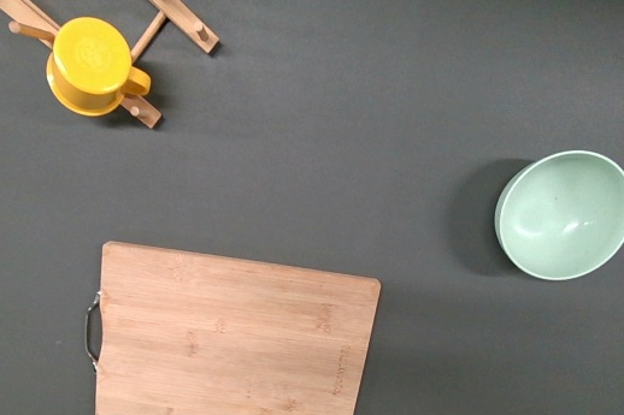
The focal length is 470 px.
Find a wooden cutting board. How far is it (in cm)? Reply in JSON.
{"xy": [235, 347], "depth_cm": 57.4}
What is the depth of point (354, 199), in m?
0.536
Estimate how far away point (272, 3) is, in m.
0.489
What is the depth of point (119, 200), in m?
0.548
